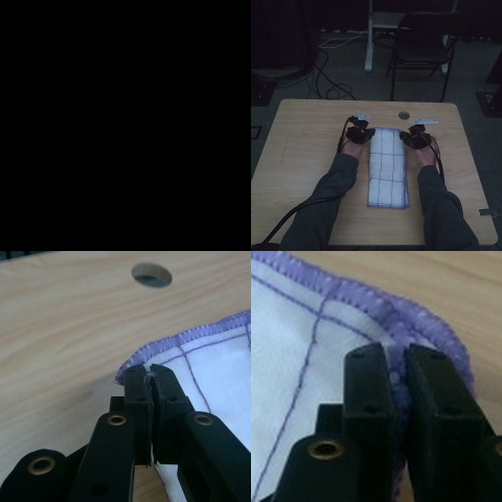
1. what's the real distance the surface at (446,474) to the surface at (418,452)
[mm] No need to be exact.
approximately 8 millimetres
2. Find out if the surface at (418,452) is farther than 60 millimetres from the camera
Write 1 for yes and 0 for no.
1
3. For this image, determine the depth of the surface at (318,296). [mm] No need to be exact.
approximately 105 millimetres
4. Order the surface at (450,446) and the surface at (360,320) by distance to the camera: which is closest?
the surface at (450,446)
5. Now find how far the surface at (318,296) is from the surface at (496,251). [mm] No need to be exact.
approximately 143 millimetres
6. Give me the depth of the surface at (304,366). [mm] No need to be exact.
approximately 106 millimetres
